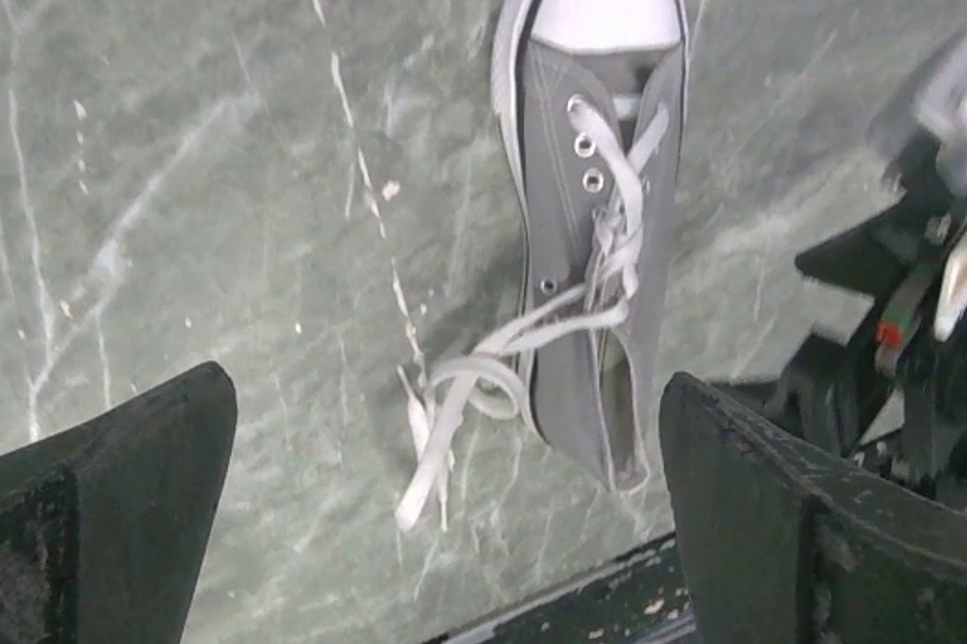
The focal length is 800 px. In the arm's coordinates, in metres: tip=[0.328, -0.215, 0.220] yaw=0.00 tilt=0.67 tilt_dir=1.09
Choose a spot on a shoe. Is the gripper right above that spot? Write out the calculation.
Shoe: at (591, 32)
Spot straight below the gripper: (294, 180)
Error right in the picture ≈ 0.116 m
Error up in the picture ≈ 0.062 m
Picture right, in the arm's axes = (cos(yaw), sin(yaw)) = (cos(0.00), sin(0.00)) = (1.000, 0.000)
Picture up, in the arm's axes = (-sin(yaw), cos(yaw)) = (0.000, 1.000)
Move = error right × picture right + error up × picture up = 0.116 × (1.000, 0.000) + 0.062 × (0.000, 1.000) = (0.116, 0.062) m
New position = tip + move = (0.328, -0.215) + (0.116, 0.062) = (0.444, -0.153) m
Length of the move = √(0.116² + 0.062²) = 0.132 m
Lined up (within 0.02 m)? 0.132 ≥ 0.02, so no
